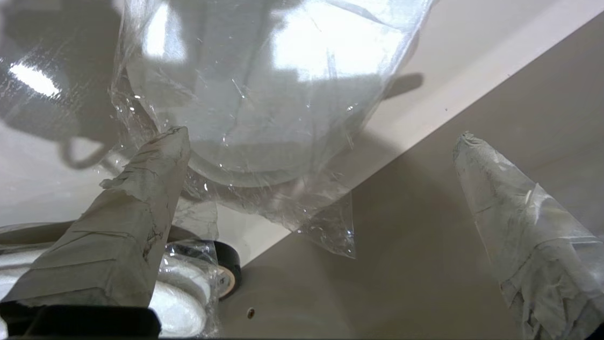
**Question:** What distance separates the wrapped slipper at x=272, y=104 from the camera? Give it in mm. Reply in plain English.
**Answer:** 182 mm, roughly.

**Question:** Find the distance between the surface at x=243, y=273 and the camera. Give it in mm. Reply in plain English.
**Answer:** 294 mm.

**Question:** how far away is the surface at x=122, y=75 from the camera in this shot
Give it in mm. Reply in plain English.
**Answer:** That's 156 mm.

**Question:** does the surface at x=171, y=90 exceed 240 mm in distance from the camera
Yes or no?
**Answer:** No.

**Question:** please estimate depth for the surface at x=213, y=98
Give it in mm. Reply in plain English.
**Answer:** It's 170 mm away.

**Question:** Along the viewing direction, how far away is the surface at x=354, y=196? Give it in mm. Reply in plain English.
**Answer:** The depth is 261 mm.

